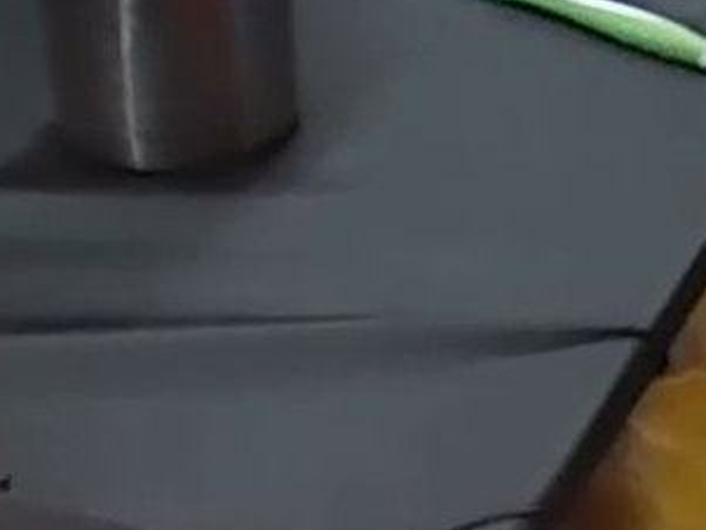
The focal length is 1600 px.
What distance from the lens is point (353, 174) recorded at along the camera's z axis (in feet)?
1.947

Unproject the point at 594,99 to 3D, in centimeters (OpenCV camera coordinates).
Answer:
(9.5, -6.6, 63.9)

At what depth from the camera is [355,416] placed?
1.539ft

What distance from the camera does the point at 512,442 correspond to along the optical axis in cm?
47.1

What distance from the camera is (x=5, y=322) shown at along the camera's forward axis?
0.507 metres

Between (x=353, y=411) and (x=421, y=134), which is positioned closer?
(x=353, y=411)

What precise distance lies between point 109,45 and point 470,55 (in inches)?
6.47

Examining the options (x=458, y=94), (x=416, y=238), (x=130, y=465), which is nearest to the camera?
(x=130, y=465)

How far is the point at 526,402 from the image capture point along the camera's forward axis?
0.482 meters

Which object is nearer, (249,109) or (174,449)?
(174,449)

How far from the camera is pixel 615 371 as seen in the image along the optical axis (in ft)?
1.606

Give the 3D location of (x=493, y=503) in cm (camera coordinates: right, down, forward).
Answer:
(3.9, 6.7, 45.6)

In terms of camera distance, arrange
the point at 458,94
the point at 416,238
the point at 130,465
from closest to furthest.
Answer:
the point at 130,465
the point at 416,238
the point at 458,94

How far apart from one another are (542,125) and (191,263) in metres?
0.168

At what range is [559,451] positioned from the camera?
474 millimetres

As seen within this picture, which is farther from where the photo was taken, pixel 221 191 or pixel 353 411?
pixel 221 191

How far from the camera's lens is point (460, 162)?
607 mm

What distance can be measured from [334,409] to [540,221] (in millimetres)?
148

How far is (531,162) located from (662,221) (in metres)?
0.057

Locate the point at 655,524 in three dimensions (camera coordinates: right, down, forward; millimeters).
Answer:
(136, 117, 737)

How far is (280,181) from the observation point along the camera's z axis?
1.907 ft

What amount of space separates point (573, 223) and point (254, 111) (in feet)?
0.408

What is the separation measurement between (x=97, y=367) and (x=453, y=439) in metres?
0.108
